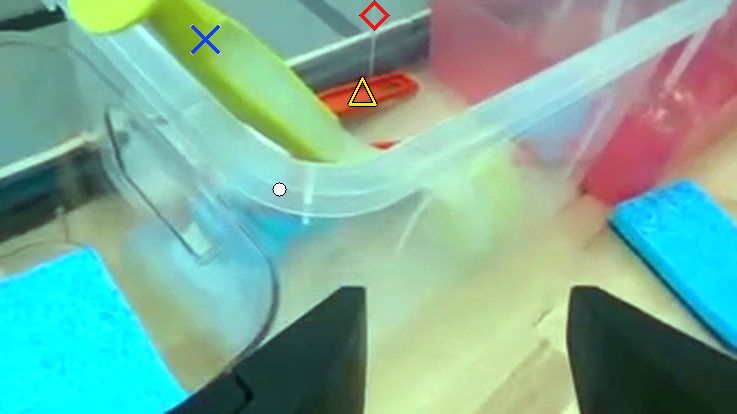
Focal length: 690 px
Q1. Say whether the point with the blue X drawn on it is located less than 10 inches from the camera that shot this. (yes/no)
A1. yes

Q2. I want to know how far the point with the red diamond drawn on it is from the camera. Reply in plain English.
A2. The point with the red diamond drawn on it appears at a camera distance of 16.0 inches.

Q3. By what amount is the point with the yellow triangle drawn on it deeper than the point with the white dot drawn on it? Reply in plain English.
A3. Seen from the camera, the point with the yellow triangle drawn on it lies further off than the point with the white dot drawn on it by about 9.8 inches.

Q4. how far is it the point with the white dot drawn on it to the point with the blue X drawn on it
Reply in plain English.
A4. A straight line from the point with the white dot drawn on it to the point with the blue X drawn on it would be 1.6 inches long.

